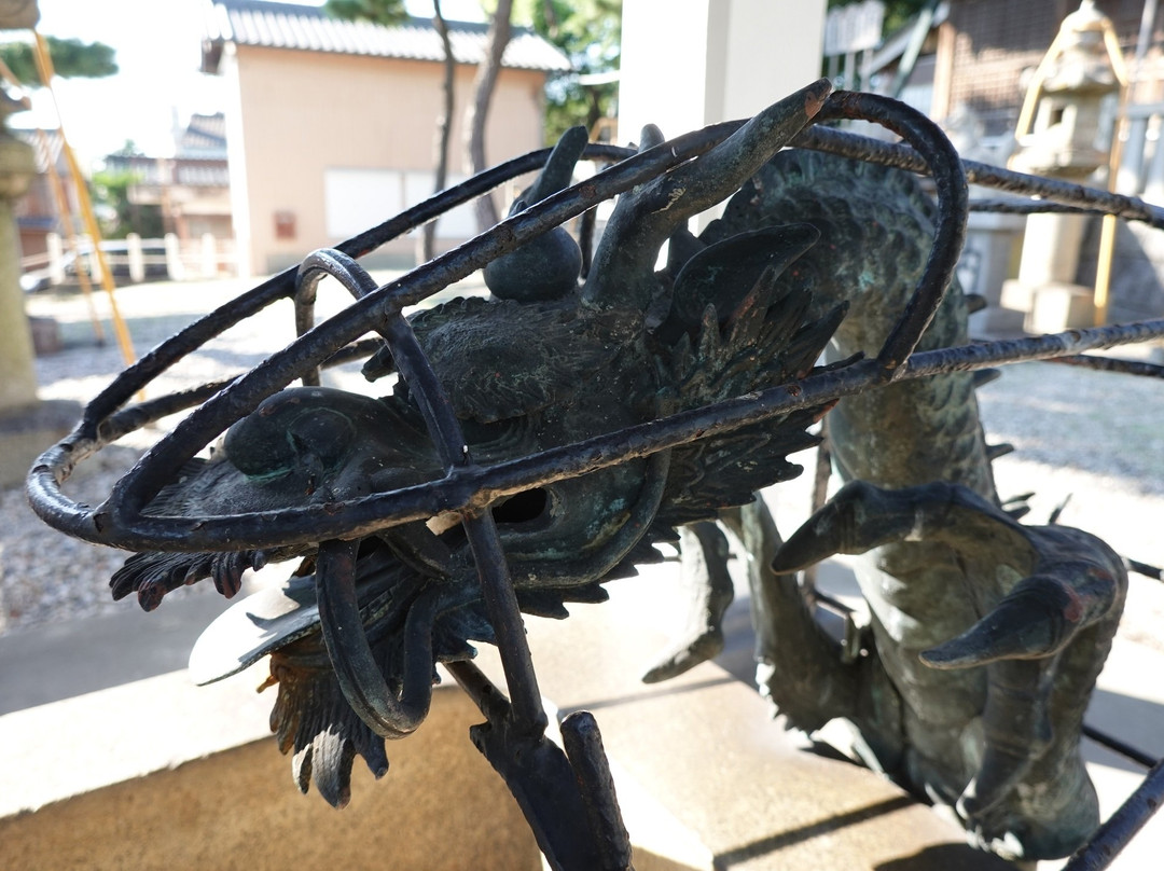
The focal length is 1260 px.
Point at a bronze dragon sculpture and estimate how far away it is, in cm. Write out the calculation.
Location: (920, 545)
Opposite edges: (799, 149), (1008, 854)
Size in pixels = √((1008 - 799)² + (854 - 149)²) = 735 px
Physical size ≈ 48.5 cm
Distance from the camera = focal length · physical size / size in pixels = 1260 · 48.5 / 735 = 83.1 cm
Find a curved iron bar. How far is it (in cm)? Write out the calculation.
Location: (945, 215)
Opposite edges: (899, 371), (901, 102)
Size in pixels = √((901 - 899)² + (371 - 102)²) = 269 px
Physical size ≈ 14.2 cm
Distance from the camera = focal length · physical size / size in pixels = 1260 · 14.2 / 269 = 66.5 cm
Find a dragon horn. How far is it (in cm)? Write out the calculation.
Location: (687, 198)
Opposite edges: (582, 293), (827, 79)
Size in pixels = √((827 - 582)² + (293 - 79)²) = 325 px
Physical size ≈ 17.8 cm
Distance from the camera = focal length · physical size / size in pixels = 1260 · 17.8 / 325 = 69.0 cm
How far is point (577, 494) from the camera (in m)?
0.691
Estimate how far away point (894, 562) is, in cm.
86.0
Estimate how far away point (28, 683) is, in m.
1.031
